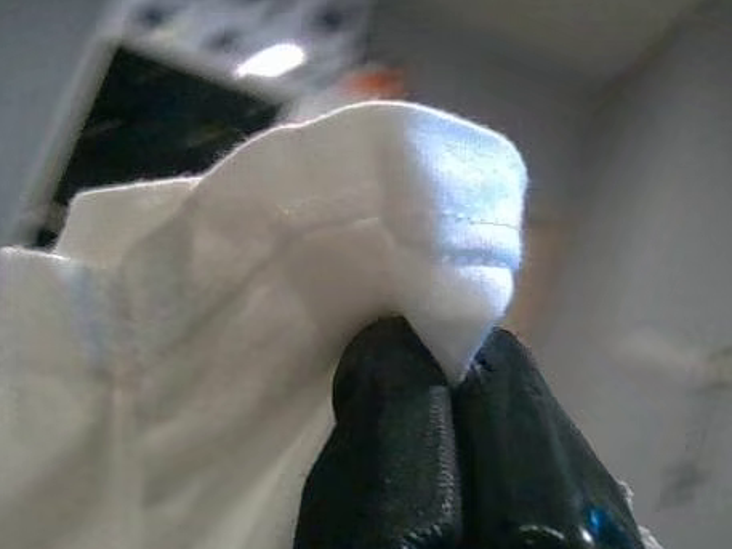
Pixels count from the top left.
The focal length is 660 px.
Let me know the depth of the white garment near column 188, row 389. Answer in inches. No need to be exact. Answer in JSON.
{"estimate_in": 4}
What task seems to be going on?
The robot seems to be picking up or handling a piece of white cloth.
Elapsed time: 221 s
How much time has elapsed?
221 seconds have elapsed.
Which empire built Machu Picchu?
Machu Picchu was built by the Inca Empire.
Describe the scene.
A black two-fingered gripper reaches up from the bottom of the view, with pale fabric above and beside it. Behind it is a blurry indoor space with grey walls, a dark rectangular panel in a light frame, and a bright light near the top. A small orange-red patch also shows in the background.
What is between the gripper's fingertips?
A fold of white cloth
